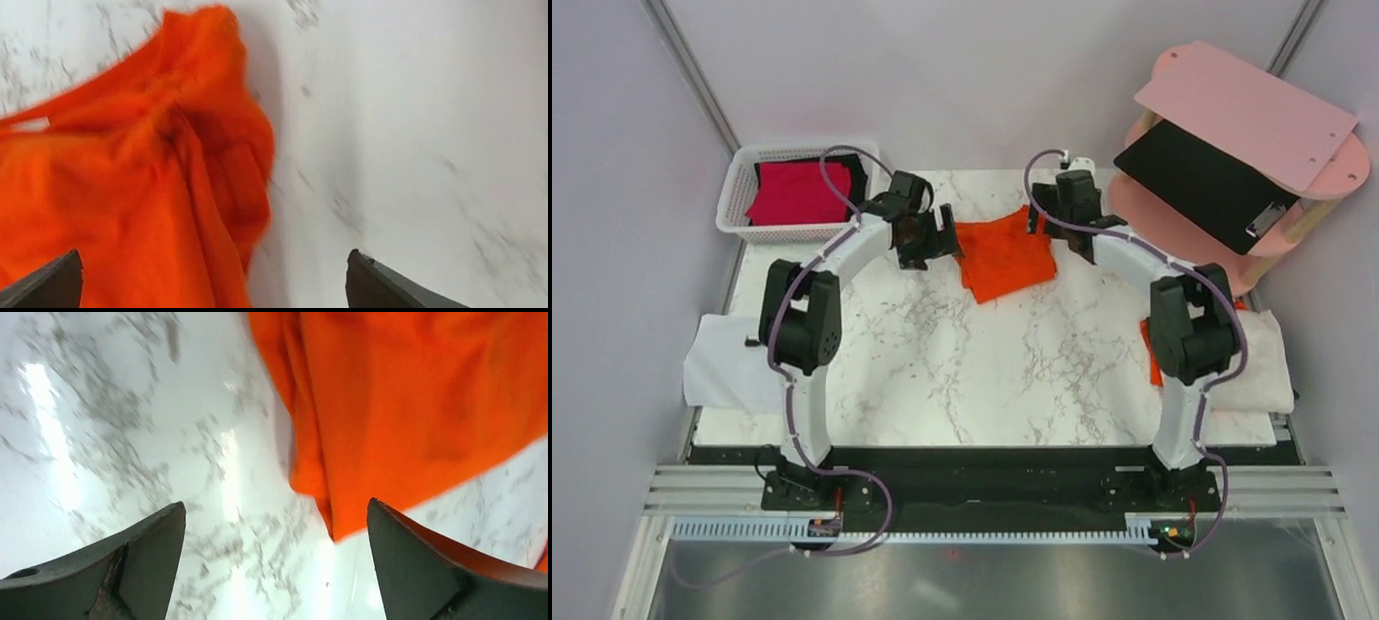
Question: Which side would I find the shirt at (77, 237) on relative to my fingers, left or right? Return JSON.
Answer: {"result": "left"}

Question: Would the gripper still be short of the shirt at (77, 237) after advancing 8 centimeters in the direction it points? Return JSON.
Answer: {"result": false}

